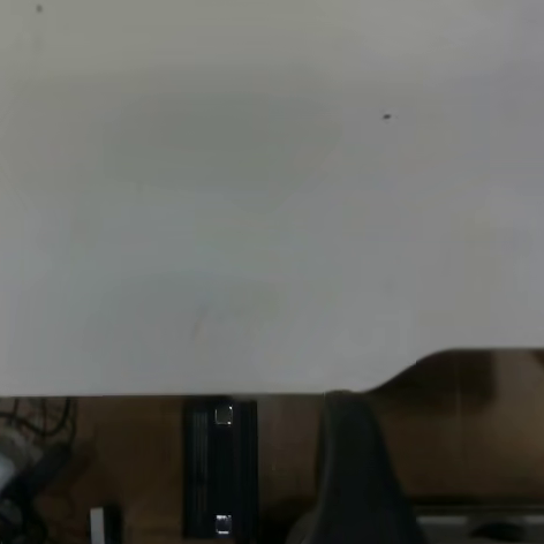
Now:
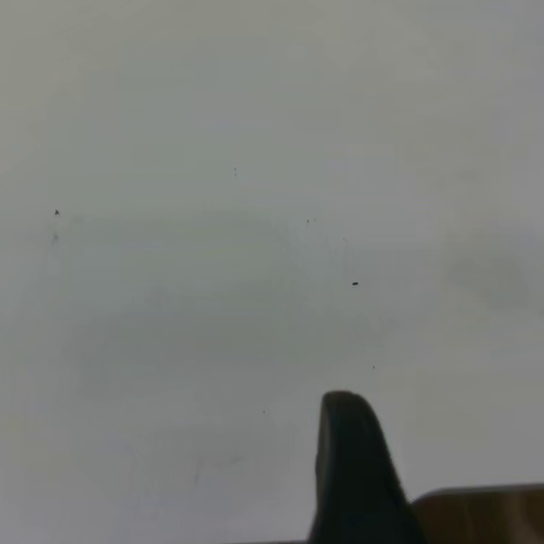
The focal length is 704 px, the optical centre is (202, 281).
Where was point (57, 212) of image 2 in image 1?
[39, 9]
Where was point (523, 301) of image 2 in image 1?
out of view
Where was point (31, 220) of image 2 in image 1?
[11, 21]
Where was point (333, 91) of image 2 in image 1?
out of view
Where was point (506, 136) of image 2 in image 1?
out of view
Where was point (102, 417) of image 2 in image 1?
[96, 259]
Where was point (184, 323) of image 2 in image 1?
[188, 158]
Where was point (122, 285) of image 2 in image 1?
[119, 108]
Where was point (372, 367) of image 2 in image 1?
[392, 217]
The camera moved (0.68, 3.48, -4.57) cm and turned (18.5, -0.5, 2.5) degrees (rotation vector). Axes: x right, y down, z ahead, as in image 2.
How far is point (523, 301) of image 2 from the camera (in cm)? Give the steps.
Match in image 1: out of view, so can't triangulate
Depth ~ 45.6 cm
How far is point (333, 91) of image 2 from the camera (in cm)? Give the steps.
Match in image 1: out of view, so can't triangulate
Depth ~ 53.9 cm
